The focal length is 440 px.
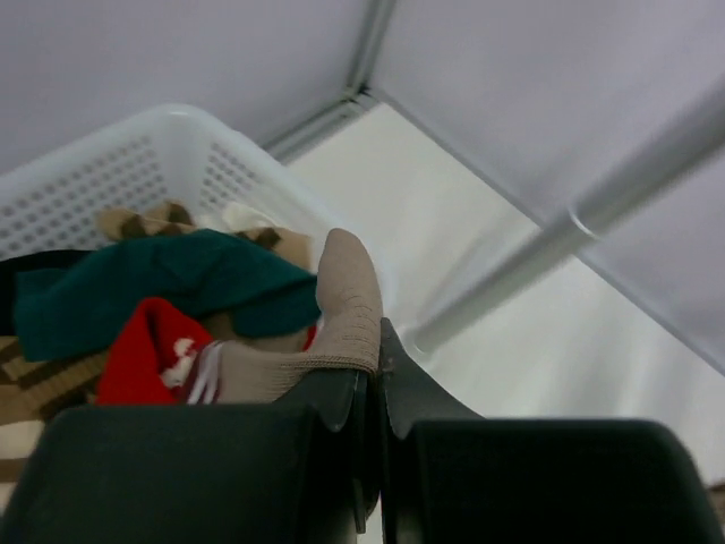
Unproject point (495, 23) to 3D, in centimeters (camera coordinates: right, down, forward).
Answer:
(14.8, -29.0, 51.0)

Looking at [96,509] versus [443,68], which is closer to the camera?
[96,509]

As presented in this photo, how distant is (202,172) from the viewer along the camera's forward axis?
411 millimetres

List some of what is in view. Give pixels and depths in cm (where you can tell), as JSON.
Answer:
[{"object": "red-and-white sock", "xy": [147, 354], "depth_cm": 28.8}, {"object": "plain brown sock", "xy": [346, 300]}, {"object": "teal sock", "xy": [159, 283], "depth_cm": 32.7}, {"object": "white basket", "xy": [169, 130], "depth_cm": 38.0}]

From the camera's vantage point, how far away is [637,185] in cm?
20.3

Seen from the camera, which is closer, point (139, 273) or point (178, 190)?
point (139, 273)

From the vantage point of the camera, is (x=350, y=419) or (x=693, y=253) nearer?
(x=350, y=419)

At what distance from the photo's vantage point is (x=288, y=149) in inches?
22.20

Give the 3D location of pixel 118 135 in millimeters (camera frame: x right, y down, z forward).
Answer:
(-200, -110, 350)

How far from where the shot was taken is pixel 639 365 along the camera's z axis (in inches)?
20.96

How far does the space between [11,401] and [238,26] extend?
1.175 feet

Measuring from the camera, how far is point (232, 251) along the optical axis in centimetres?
34.3

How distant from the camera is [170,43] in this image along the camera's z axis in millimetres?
363

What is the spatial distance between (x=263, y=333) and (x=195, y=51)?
0.858 ft

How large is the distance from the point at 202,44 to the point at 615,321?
1.829ft

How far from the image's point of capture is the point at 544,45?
49.3 cm

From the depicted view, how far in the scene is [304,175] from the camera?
0.523 metres

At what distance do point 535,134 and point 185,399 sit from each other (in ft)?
1.653
